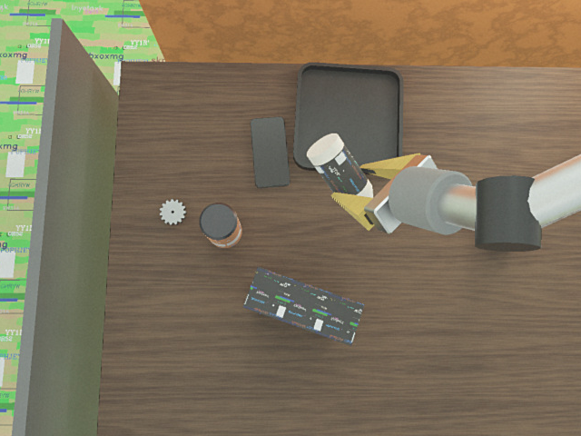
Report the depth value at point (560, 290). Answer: 95.6 cm
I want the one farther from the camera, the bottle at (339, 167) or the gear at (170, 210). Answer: the gear
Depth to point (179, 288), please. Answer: 93.4 cm
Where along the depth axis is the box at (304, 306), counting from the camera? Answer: 73.8 cm
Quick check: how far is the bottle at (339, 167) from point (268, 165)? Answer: 33.7 cm
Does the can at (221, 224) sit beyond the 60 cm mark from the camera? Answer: yes
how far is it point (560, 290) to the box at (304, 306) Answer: 55.5 cm
